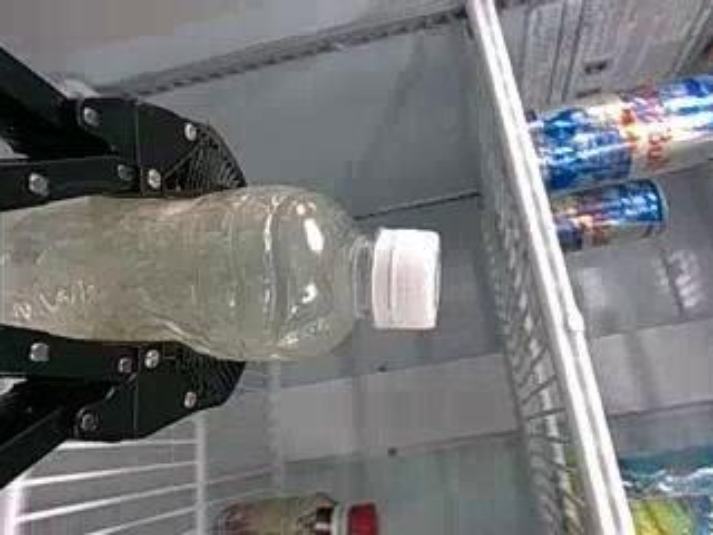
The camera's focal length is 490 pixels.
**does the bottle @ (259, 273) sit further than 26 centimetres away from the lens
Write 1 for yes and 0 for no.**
0

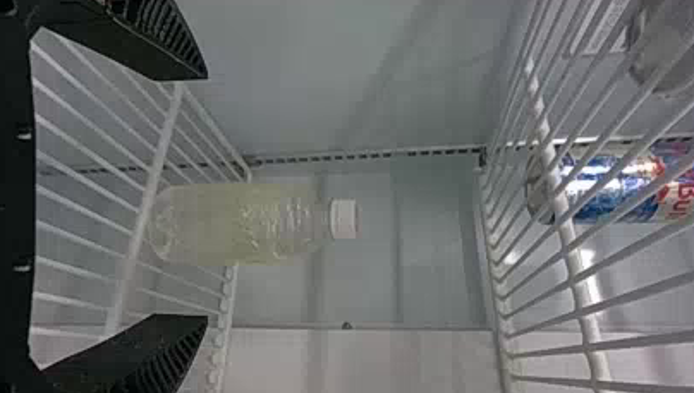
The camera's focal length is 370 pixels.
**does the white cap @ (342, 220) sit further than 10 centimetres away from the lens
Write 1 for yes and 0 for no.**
1

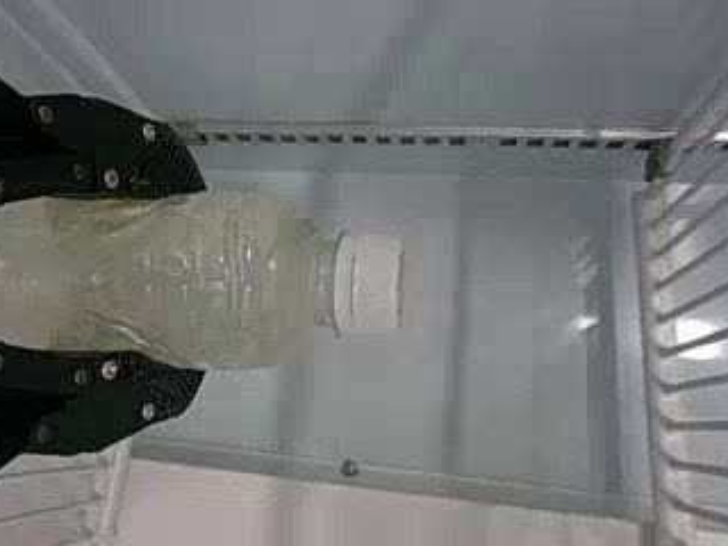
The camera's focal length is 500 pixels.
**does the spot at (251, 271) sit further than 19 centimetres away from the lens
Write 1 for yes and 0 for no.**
0

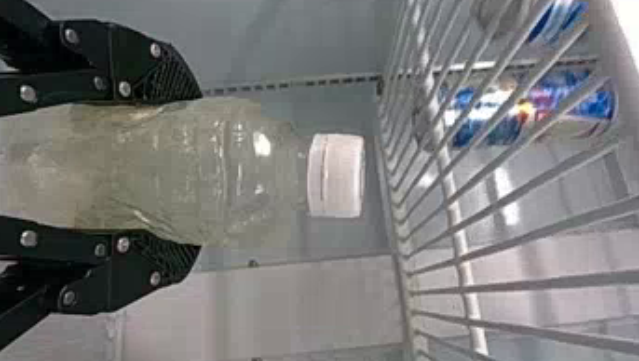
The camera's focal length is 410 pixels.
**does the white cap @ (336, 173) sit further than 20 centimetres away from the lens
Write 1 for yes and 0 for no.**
0

